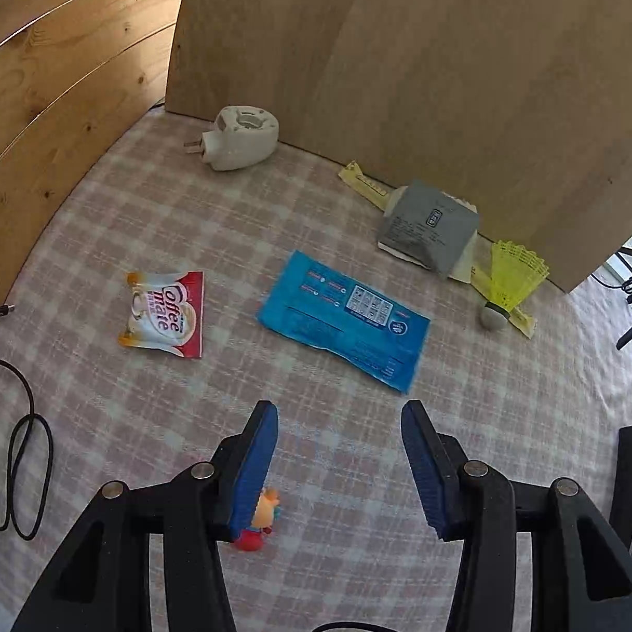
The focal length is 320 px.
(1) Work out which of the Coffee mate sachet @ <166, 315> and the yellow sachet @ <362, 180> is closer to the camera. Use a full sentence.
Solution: From the camera's viewpoint, the closer of the Coffee mate sachet @ <166, 315> and the yellow sachet @ <362, 180> is the Coffee mate sachet.
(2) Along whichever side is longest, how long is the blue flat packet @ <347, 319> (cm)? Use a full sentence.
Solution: The length of the blue flat packet @ <347, 319> is about 12.5 cm.
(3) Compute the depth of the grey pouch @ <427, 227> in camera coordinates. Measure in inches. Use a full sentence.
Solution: The distance from the camera to the grey pouch @ <427, 227> is 10.4 in.
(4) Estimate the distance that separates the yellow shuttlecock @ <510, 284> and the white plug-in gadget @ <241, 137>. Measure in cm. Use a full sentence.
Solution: The yellow shuttlecock @ <510, 284> and the white plug-in gadget @ <241, 137> are 26.8 cm apart.
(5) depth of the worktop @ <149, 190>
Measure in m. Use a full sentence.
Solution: Relative to the camera, the worktop @ <149, 190> sits at a depth of 0.230 m.
